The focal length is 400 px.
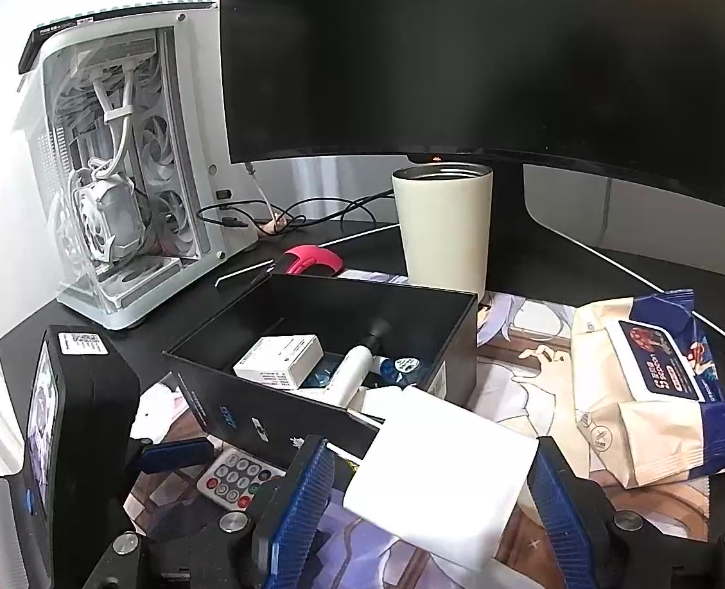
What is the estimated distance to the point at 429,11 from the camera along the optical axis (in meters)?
0.293

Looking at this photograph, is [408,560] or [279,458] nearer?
[408,560]

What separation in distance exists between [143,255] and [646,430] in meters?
0.710

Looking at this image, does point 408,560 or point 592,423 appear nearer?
point 408,560

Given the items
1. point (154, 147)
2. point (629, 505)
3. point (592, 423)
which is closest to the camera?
point (629, 505)

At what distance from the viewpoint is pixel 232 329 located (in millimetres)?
289

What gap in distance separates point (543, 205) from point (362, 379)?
379mm

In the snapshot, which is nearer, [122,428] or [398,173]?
[122,428]

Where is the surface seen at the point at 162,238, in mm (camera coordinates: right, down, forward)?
(-338, -102, 599)

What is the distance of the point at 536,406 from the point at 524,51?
28.8cm

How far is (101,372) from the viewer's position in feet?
0.354

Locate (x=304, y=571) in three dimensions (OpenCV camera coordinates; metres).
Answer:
(-0.036, 0.138, 0.164)

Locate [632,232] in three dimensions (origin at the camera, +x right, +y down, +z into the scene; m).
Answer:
(0.353, -0.095, 0.434)

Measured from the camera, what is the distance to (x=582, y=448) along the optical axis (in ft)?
0.652

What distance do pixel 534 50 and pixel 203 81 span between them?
1.419 ft

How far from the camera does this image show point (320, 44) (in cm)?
36.7

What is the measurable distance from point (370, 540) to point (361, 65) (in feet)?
1.323

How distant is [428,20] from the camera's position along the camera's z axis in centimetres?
29.9

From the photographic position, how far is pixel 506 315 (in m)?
0.344

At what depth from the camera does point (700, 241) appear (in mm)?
388

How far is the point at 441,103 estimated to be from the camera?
0.332 meters

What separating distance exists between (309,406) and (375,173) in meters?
0.545

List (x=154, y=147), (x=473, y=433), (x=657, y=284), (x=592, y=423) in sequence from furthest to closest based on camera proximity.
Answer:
(x=154, y=147)
(x=657, y=284)
(x=592, y=423)
(x=473, y=433)
